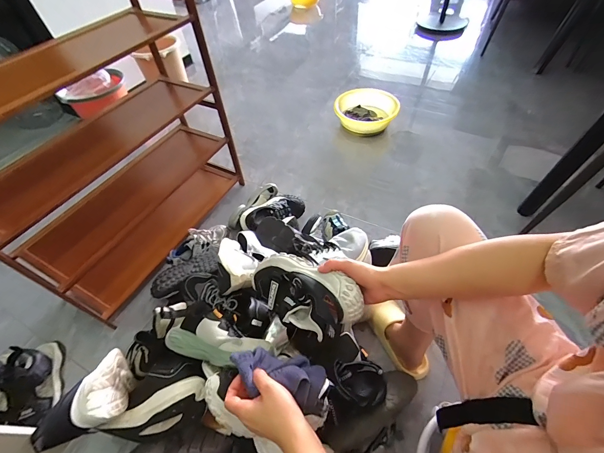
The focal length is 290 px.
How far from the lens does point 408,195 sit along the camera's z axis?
1.103m

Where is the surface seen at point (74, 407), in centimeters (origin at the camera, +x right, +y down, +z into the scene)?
(-38.7, 30.8, 49.7)

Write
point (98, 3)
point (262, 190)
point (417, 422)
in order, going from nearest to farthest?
point (417, 422) → point (262, 190) → point (98, 3)

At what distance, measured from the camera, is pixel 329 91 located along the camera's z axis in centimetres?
153.8

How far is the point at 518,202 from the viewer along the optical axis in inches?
40.50

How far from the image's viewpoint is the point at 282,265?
52.5cm

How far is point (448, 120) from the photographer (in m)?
1.457

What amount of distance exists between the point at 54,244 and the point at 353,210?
0.921 meters

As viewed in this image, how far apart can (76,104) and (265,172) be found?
0.780 meters

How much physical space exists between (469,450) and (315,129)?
123.4 cm

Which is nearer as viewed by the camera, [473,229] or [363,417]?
[473,229]

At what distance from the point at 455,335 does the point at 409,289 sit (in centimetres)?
11.7

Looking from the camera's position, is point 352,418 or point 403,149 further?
point 403,149

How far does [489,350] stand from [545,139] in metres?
1.246

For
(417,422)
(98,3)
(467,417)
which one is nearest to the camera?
(467,417)

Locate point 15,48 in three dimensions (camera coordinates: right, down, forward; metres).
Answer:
(-1.274, -0.792, 1.296)

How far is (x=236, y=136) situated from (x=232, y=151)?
349 mm

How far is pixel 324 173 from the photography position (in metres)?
1.249

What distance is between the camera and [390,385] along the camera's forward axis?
0.666 metres

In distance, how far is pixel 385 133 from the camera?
1315 mm

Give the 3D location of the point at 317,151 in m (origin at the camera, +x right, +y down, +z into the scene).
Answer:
(0.067, -0.335, 1.292)

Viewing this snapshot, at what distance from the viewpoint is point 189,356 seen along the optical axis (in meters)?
0.565

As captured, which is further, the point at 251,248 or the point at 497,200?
the point at 497,200
